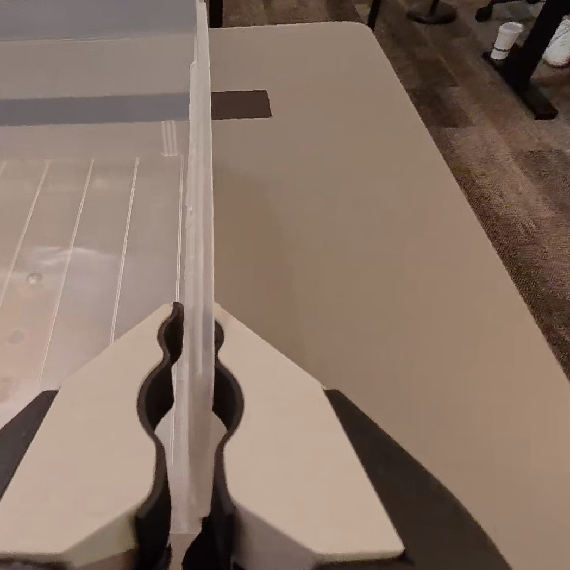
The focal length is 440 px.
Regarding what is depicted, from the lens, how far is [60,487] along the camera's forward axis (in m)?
0.062

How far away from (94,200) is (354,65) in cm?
29.3

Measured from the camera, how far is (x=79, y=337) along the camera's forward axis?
217mm

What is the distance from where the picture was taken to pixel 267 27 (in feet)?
1.712

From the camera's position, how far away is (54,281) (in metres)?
0.242

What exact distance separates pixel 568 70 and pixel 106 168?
258.7cm

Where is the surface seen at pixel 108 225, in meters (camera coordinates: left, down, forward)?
(0.118, -0.039, 0.281)

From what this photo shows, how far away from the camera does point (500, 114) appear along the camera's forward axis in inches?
81.17

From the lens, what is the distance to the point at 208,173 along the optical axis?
0.165 m

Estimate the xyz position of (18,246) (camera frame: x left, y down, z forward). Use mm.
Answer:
(170, -25, 257)

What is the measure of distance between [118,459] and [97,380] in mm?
24

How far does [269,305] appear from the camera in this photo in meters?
0.252

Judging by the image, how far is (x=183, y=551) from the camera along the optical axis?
15.7 centimetres

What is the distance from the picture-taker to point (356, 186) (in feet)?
1.104

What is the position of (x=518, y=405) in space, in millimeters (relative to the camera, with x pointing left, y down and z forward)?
(-106, 59, 226)
